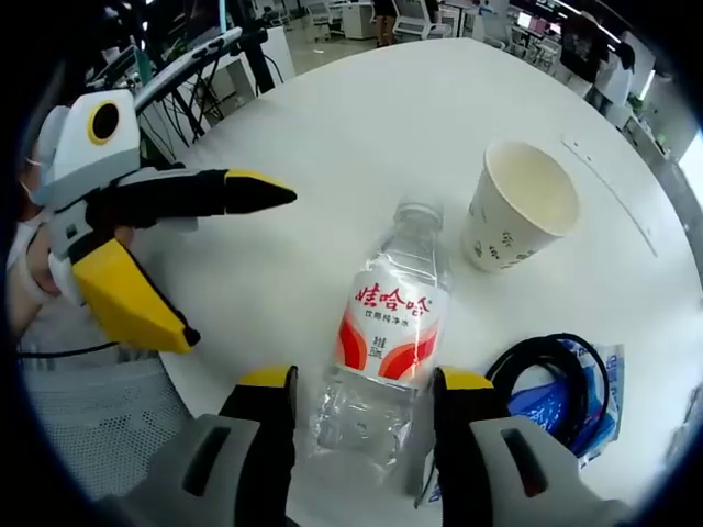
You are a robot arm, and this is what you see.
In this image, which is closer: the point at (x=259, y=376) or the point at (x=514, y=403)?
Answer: The point at (x=259, y=376) is nearer the lens.
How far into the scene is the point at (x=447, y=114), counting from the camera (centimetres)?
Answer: About 23.5 centimetres from the camera.
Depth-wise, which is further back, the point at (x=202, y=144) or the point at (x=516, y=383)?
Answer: The point at (x=202, y=144) is the more distant one.
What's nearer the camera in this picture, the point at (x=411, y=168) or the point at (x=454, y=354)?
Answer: The point at (x=454, y=354) is closer to the camera.
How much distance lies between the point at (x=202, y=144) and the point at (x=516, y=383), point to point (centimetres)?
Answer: It's about 46.7 centimetres.
